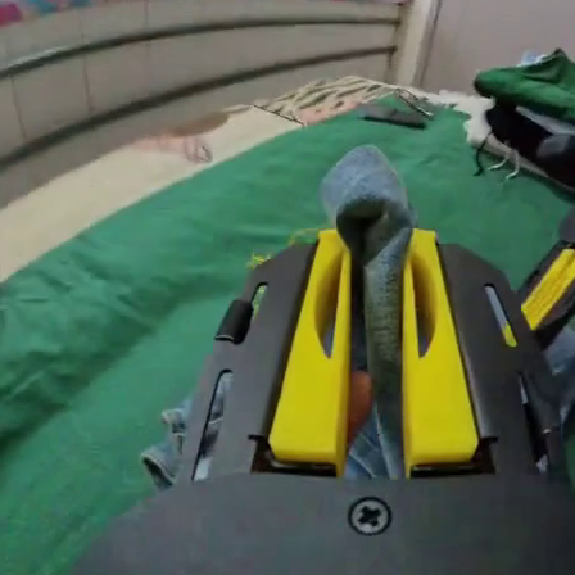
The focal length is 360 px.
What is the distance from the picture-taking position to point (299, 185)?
722 millimetres

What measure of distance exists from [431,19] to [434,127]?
2.278m

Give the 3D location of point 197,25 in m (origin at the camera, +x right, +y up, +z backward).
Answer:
(-0.464, 1.102, -1.318)

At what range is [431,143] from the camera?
0.928 meters

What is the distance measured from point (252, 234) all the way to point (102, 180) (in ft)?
1.357

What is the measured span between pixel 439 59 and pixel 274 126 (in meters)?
2.516

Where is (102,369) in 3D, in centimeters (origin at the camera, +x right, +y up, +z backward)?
(-24.6, -10.8, -45.1)

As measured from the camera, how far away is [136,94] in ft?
4.327

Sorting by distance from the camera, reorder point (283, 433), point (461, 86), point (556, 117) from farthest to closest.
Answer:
point (461, 86), point (556, 117), point (283, 433)

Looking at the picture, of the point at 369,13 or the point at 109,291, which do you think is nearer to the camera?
the point at 109,291

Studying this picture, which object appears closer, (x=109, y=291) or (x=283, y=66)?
(x=109, y=291)

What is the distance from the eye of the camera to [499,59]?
2210mm

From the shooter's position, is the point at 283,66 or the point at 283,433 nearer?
the point at 283,433

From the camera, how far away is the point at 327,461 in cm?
6.7

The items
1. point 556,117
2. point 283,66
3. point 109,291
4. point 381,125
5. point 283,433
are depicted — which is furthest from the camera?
point 283,66

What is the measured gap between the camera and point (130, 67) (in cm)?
122.7

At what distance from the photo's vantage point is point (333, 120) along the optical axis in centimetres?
96.8

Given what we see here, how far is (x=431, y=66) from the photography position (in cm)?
257.9

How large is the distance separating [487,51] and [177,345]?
10.479 feet

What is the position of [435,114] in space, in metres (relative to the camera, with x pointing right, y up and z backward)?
(0.502, 0.609, -1.094)

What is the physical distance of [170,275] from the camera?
1.773 ft

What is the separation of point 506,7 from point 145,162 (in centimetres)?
300.7

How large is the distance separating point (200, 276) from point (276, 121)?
63.8 centimetres
